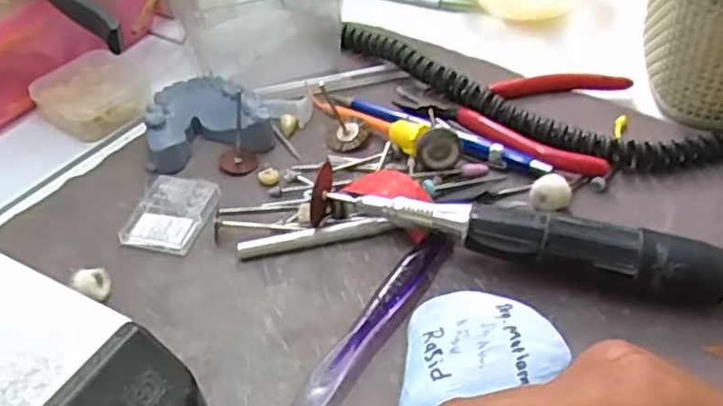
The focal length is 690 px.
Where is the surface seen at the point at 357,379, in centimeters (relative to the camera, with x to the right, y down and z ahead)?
(-0.1, 6.9, 27.1)

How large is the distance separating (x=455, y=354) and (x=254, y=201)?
14.4cm

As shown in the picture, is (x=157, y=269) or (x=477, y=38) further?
(x=477, y=38)

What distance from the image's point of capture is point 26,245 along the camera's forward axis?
0.331 m

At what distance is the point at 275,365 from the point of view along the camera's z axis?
0.278 metres

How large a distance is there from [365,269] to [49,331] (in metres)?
0.143

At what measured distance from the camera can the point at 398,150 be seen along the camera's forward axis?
368mm

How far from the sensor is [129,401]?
20.0 cm

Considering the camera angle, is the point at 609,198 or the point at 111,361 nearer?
the point at 111,361

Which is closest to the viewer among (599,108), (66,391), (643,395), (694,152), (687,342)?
(643,395)

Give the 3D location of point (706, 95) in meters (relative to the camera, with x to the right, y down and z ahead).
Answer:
(0.183, -0.057, 0.365)

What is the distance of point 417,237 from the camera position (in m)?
0.324

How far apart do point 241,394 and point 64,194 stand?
0.163 m

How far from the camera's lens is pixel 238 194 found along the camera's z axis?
0.351 m

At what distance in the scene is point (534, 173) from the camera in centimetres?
35.4

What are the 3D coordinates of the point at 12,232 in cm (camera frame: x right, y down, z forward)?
(-17.2, 1.5, 33.9)

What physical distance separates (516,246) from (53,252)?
214 millimetres

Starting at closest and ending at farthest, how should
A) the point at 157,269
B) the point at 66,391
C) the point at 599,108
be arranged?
the point at 66,391 → the point at 157,269 → the point at 599,108

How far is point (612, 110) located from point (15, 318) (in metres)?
0.321

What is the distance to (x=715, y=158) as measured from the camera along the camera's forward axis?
1.186 ft

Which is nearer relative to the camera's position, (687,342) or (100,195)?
(687,342)

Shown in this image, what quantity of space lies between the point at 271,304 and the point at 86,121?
17.2cm

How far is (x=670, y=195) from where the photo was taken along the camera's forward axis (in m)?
0.349
